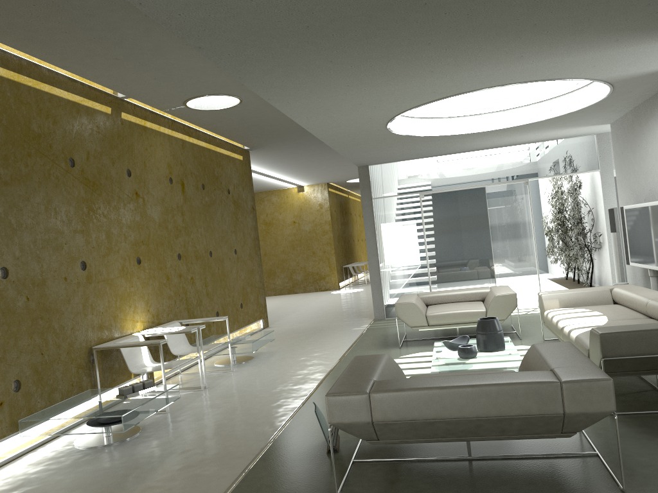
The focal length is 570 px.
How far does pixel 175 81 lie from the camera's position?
6.06 metres

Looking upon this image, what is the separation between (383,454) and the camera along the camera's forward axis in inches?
145

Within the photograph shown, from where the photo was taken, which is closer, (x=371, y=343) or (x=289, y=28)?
(x=289, y=28)

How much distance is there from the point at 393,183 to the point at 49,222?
6.04 meters

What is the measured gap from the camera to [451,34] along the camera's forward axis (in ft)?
12.5

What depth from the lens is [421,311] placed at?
279 inches

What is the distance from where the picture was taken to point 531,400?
9.49 ft

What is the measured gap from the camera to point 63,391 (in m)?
5.02

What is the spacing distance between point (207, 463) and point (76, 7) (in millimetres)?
3371

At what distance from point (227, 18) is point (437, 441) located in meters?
2.63

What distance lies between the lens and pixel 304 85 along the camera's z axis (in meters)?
4.64

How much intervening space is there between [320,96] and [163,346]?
142 inches

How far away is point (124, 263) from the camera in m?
6.18

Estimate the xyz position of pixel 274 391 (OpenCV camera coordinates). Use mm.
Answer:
(-544, 1442, 5645)

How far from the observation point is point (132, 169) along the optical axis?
653cm

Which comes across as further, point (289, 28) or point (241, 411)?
point (241, 411)

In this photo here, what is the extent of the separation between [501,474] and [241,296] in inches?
265

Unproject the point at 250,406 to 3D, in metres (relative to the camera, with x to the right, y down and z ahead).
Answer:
(-0.72, 1.46, 5.20)

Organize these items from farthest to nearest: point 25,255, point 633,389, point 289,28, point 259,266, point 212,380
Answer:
1. point 259,266
2. point 212,380
3. point 25,255
4. point 633,389
5. point 289,28

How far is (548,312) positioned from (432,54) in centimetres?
325

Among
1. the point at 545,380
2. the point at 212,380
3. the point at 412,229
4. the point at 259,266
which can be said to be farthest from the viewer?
the point at 259,266

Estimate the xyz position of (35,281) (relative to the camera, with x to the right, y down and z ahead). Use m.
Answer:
(-2.49, 0.30, 4.83)
